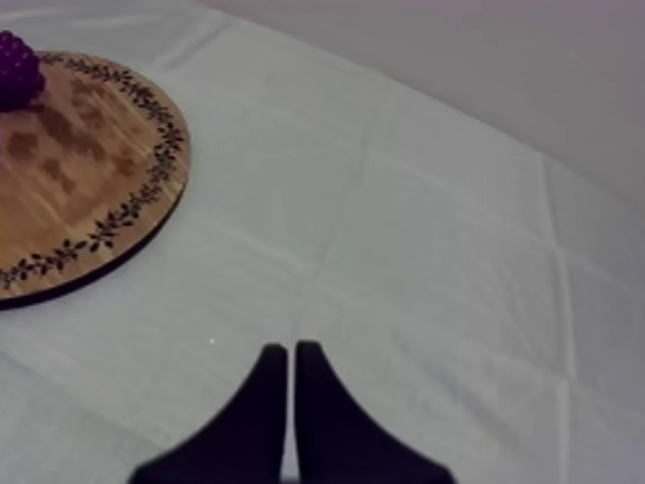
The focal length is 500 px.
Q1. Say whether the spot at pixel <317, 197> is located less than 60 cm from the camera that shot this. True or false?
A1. true

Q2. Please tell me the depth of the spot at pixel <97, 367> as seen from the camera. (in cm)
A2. I'd estimate 25.0 cm.

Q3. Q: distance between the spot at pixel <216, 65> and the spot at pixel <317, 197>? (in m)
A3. The distance is about 0.215 m.

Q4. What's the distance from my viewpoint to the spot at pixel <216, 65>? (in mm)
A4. About 505 mm from the camera.

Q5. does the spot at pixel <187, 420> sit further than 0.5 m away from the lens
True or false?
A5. false

